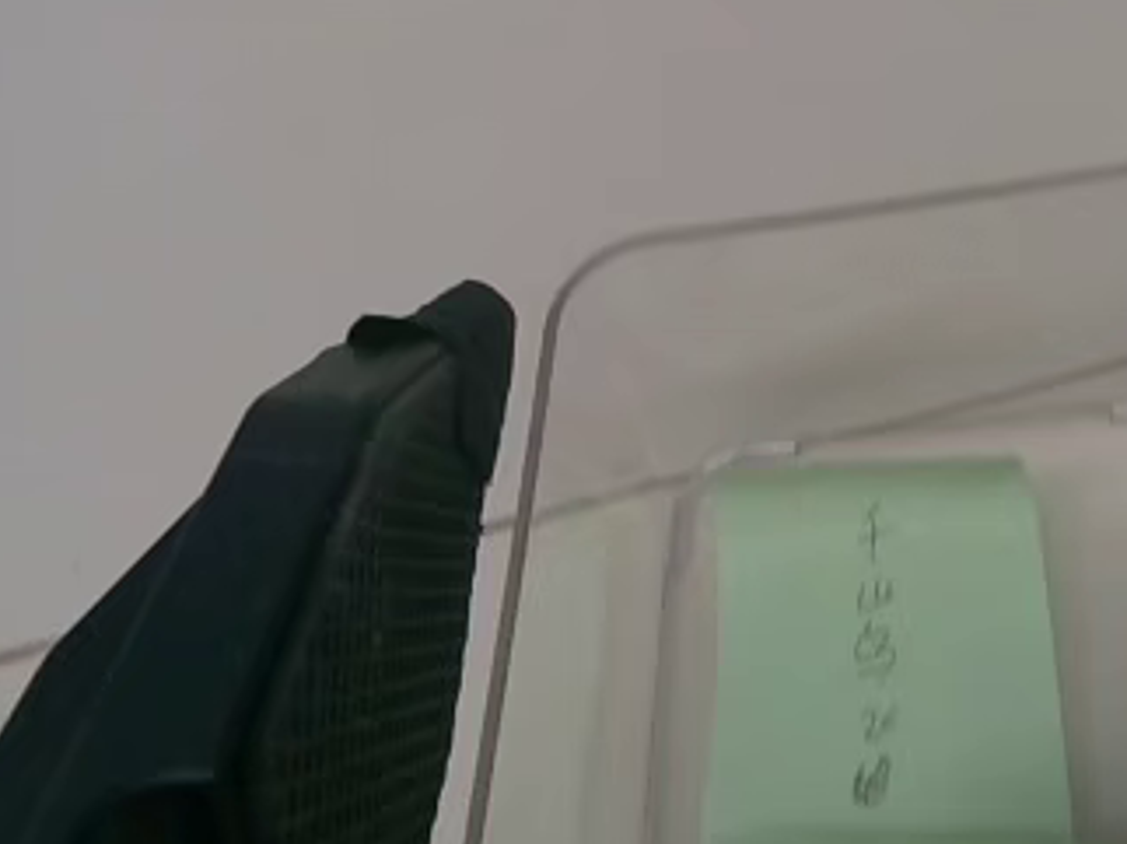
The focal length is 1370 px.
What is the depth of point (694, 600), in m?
0.23
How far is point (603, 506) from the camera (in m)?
0.24
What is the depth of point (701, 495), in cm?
23.8
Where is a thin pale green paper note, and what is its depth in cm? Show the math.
Position in the image: (887, 621)
Edge pixels: (866, 466), (887, 830)
Apparent span = √((887 - 866)² + (830 - 466)²) = 365 px
Physical span ≈ 5.7 cm
Distance = focal length × physical span / apparent span = 1370 × 5.7 / 365 = 21.4 cm
